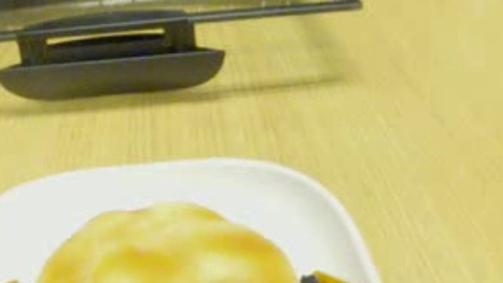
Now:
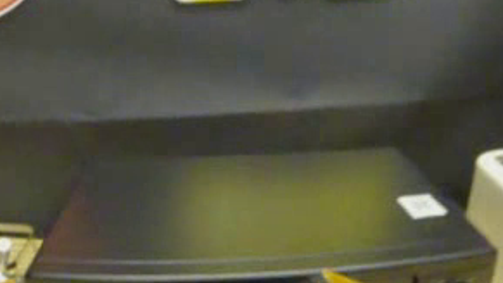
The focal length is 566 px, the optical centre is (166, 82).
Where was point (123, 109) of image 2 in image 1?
out of view
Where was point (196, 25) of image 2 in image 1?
out of view
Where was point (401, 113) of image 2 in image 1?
out of view
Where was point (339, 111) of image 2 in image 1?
out of view
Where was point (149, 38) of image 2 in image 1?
out of view
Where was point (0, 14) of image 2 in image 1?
out of view
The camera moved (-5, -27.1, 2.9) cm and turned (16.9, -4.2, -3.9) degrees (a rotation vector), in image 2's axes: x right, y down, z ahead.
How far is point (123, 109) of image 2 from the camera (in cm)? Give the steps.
In image 1: out of view, so can't triangulate
Depth: about 75.0 cm
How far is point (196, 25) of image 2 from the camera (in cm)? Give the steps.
In image 1: out of view, so can't triangulate
Depth: about 74.7 cm
